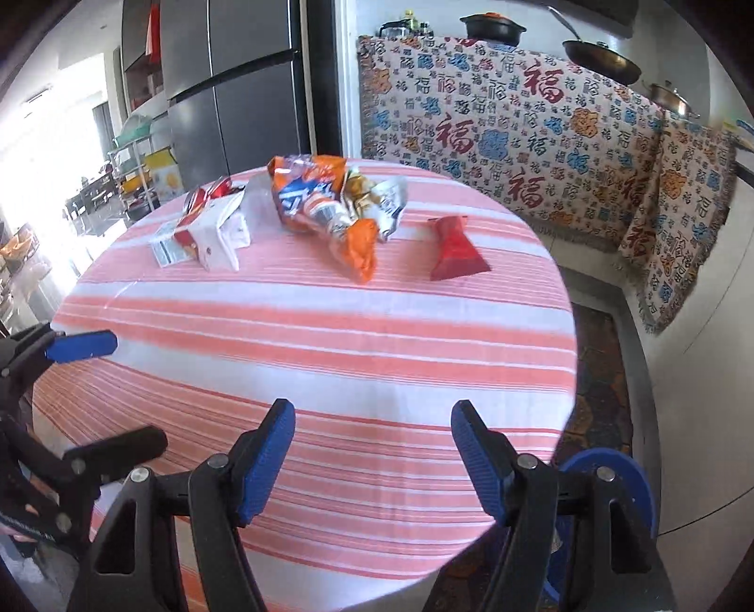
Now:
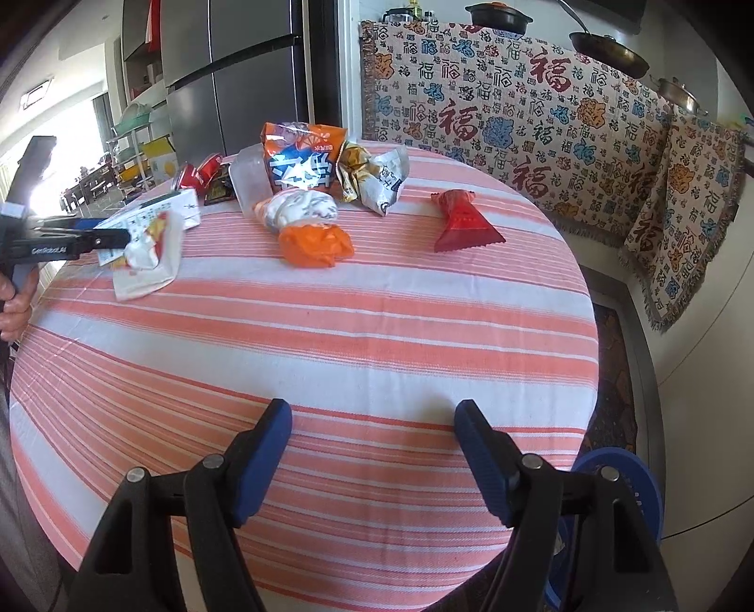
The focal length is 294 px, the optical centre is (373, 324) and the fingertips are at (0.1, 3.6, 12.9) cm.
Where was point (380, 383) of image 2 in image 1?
[380, 392]
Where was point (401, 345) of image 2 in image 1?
[399, 360]
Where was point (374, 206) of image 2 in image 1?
[376, 233]
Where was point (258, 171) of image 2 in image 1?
[267, 202]
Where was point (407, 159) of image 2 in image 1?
[406, 185]
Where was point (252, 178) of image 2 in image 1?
[261, 208]
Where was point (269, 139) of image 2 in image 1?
[278, 172]
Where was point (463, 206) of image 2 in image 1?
[455, 237]
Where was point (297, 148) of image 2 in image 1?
[303, 180]
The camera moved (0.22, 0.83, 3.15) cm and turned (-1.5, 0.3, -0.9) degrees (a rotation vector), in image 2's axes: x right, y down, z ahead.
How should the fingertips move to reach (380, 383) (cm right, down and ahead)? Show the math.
Same point in image 1: (380, 392)
Lens distortion: small
With the camera's turn undone = (380, 392) rotated by (1.5, -0.3, 0.9) degrees = (377, 384)
Parallax in x = 377 - 380 = -3 px, too small to triangulate
Depth ≈ 14.0 cm
Right of the camera = (x - centre x) × depth / focal length = (380 - 373) × 14.0 / 294 = 0.3 cm
Down from the camera = (y - centre y) × depth / focal length = (383 - 324) × 14.0 / 294 = 2.8 cm
Offset = (right, down, depth) - fingertips = (0.3, 2.8, 14.0) - (0.1, 3.6, 12.9) = (0.2, -0.8, 1.1) cm
Between the fingers? maybe
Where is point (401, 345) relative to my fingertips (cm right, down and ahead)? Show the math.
Same point in image 1: (399, 360)
Lens distortion: small
With the camera's turn undone = (399, 360) rotated by (1.5, -0.3, 0.9) degrees = (397, 353)
Parallax in y = 353 - 345 = 8 px, too small to triangulate
Depth ≈ 15.6 cm
Right of the camera = (x - centre x) × depth / focal length = (401 - 373) × 15.6 / 294 = 1.5 cm
Down from the camera = (y - centre y) × depth / focal length = (345 - 324) × 15.6 / 294 = 1.1 cm
Offset = (right, down, depth) - fingertips = (1.5, 1.1, 15.6) - (0.1, 3.6, 12.9) = (1.4, -2.5, 2.7) cm
Between the fingers? no
